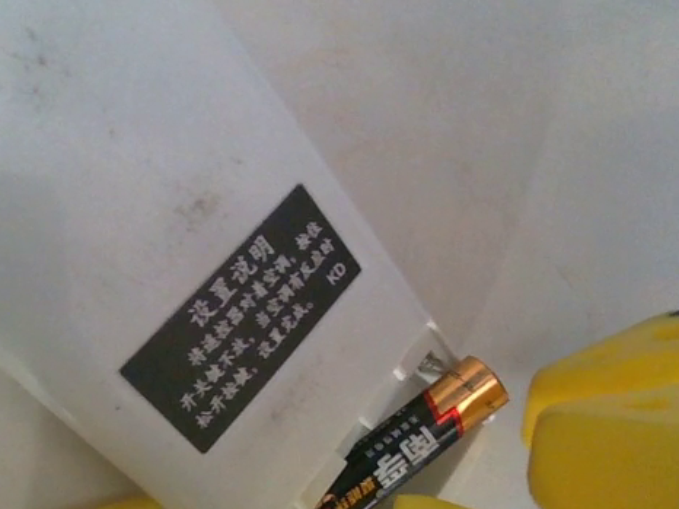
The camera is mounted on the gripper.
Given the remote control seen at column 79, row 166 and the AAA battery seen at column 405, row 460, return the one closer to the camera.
the remote control

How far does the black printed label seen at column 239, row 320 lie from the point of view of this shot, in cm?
7.8 centimetres

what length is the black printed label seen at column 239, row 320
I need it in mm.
37 millimetres

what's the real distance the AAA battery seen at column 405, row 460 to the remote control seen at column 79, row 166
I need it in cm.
6.9 centimetres

